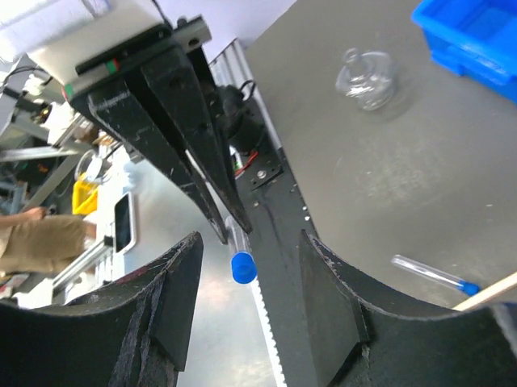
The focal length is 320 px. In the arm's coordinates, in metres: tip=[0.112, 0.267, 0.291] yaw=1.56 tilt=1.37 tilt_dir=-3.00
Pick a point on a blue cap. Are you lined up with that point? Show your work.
Blue cap: at (243, 265)
Going straight down, the gripper lands at: (404, 299)
Gap right in the image ≈ -0.018 m
Gap up in the image ≈ -0.007 m (measured parallel to the ground, though from here the point appears above the landing spot)
Image right, in the arm's axes = (cos(yaw), sin(yaw)) = (cos(1.56), sin(1.56)) = (0.011, 1.000)
Image up, in the arm's axes = (-sin(yaw), cos(yaw)) = (-1.000, 0.011)
Move = gap right * image right + gap up * image up = -0.018 * (0.011, 1.000) + (-0.007) * (-1.000, 0.011) = (0.007, -0.018) m
Goal = tip + move = (0.112, 0.267) + (0.007, -0.018) = (0.119, 0.249) m
Length of the move = sqrt(0.007^2 + (-0.018)^2) = 0.019 m
Lined up (within 0.02 m)? 0.019 < 0.02, so yes
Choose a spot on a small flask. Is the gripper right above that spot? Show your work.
Small flask: at (367, 76)
Going straight down, the gripper lands at: (404, 299)
Gap right in the image ≈ 0.021 m (measured parallel to the ground, though from here the point appears left of the landing spot)
Gap up in the image ≈ 0.275 m
Image right, in the arm's axes = (cos(yaw), sin(yaw)) = (cos(1.56), sin(1.56)) = (0.011, 1.000)
Image up, in the arm's axes = (-sin(yaw), cos(yaw)) = (-1.000, 0.011)
Move = gap right * image right + gap up * image up = 0.021 * (0.011, 1.000) + 0.275 * (-1.000, 0.011) = (-0.275, 0.024) m
Goal = tip + move = (0.112, 0.267) + (-0.275, 0.024) = (-0.163, 0.291) m
Length of the move = sqrt((-0.275)^2 + 0.024^2) = 0.276 m
Lined up (within 0.02 m)? 0.276 >= 0.02, so no
